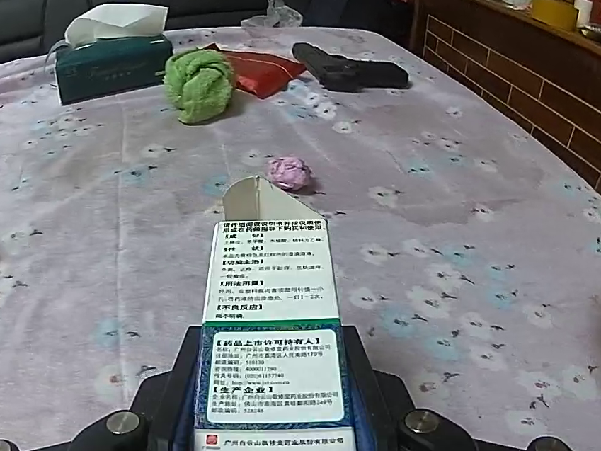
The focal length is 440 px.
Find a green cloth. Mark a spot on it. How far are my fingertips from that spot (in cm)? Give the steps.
Where the fingertips would meet: at (272, 340), depth ≈ 13.1 cm
Green cloth: at (201, 83), depth ≈ 39.4 cm
Forward = object depth − fingertip depth = 39.4 − 13.1 = 26.3 cm
Right of the fingertips ≈ -6.8 cm
Down from the fingertips ≈ -17.1 cm
Straight-line distance = √(forward² + right² + down²) = √(26.3² + (-6.8)² + (-17.1)²) = 32.1 cm
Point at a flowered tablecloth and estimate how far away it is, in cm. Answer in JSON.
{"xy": [63, 216], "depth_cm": 28.9}
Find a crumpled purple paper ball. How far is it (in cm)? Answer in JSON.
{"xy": [288, 173], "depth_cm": 30.7}
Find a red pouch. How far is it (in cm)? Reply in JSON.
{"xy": [264, 71], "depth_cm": 48.5}
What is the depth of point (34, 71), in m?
0.502
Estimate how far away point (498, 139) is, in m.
0.404
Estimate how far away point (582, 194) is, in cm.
32.3
